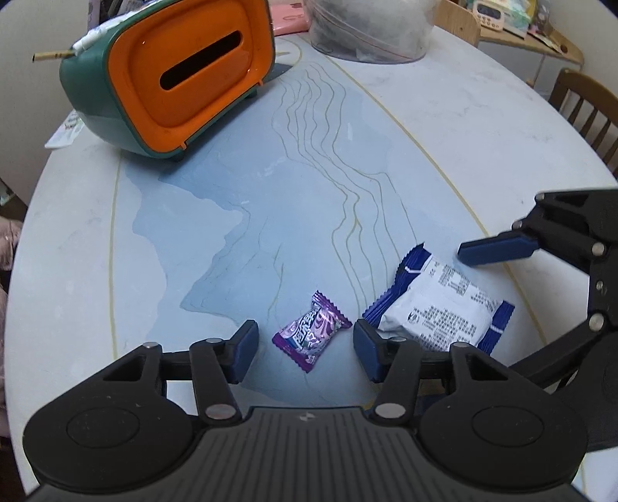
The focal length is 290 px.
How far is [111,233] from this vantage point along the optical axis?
0.219 meters

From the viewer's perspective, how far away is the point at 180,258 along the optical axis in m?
0.202

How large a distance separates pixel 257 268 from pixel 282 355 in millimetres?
61

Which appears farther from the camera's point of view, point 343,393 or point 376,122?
point 376,122

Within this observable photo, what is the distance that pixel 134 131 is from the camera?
18.2cm

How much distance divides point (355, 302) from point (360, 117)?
0.622 ft

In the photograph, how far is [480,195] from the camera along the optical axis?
8.26 inches

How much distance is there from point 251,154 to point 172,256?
11.5 cm

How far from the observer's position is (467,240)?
0.629ft

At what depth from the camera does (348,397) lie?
0.498 feet

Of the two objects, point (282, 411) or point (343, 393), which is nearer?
point (282, 411)

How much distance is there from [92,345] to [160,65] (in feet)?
0.738

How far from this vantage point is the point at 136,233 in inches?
8.53

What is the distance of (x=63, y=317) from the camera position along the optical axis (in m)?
0.184

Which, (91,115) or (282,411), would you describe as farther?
(91,115)

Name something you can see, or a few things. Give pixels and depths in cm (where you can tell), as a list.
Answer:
- packet (440,304): 15.6 cm
- clear plastic bag (370,27)
- blue-patterned table (443,115): 26.1 cm
- small purple candy (311,331): 16.3 cm

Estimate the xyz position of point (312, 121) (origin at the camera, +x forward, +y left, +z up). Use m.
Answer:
(0.263, -0.006, 0.134)

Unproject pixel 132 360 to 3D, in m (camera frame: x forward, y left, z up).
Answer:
(0.081, 0.059, -0.035)
